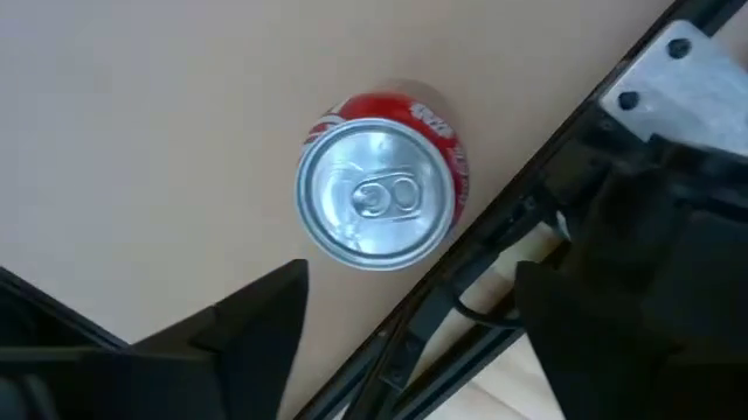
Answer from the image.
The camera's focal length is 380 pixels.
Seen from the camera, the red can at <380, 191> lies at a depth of 13.0cm.
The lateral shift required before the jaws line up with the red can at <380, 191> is 1.1cm to the left.
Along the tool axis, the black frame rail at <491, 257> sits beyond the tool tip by 9.9cm.
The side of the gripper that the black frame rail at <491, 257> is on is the right.
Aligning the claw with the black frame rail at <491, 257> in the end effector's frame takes 5.3cm to the right and 4.6cm down.
